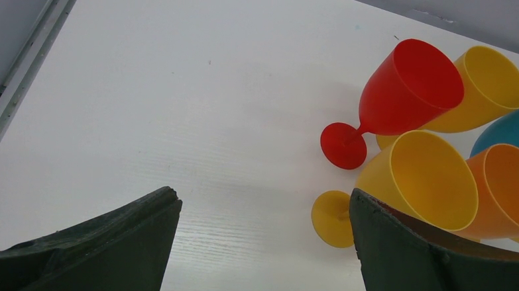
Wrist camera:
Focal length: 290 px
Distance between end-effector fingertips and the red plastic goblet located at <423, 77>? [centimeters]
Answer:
25.7cm.
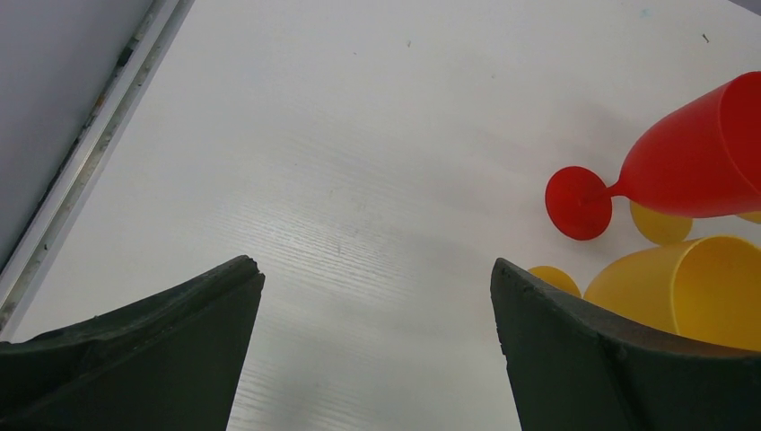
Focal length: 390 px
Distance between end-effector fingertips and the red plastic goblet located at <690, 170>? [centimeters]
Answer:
21.6cm.
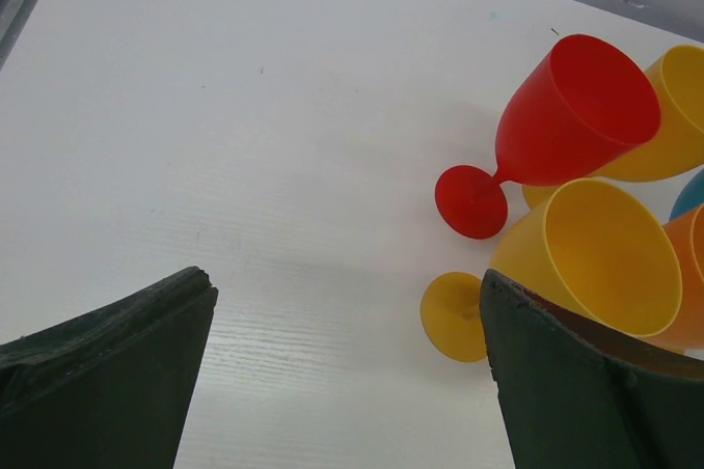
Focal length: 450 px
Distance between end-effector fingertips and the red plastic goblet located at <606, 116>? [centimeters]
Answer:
25.5cm.
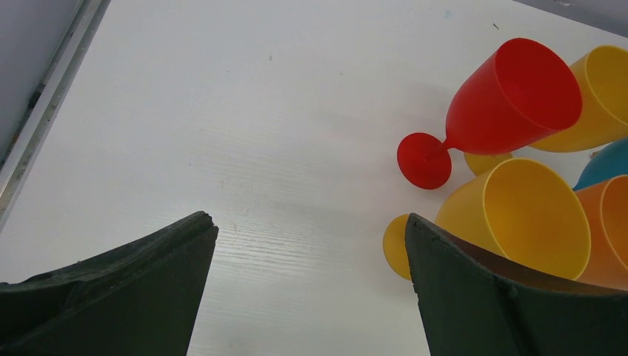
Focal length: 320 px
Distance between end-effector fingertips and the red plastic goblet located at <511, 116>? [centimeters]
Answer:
18.8cm.
